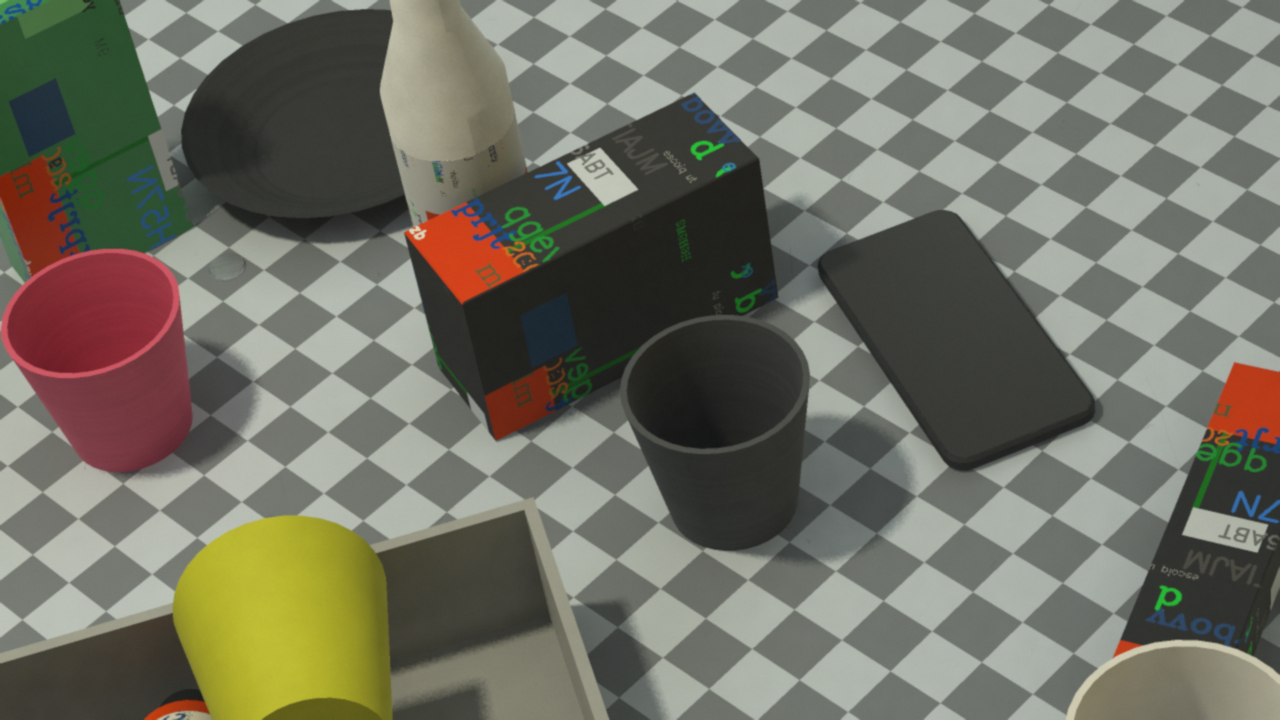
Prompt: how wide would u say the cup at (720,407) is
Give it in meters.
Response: Approximately 0.08 meters.

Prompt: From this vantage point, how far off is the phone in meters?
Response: Approximately 1.43 meters.

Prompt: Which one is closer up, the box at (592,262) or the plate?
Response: The box.

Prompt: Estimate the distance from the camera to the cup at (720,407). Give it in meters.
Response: Approximately 1.39 meters.

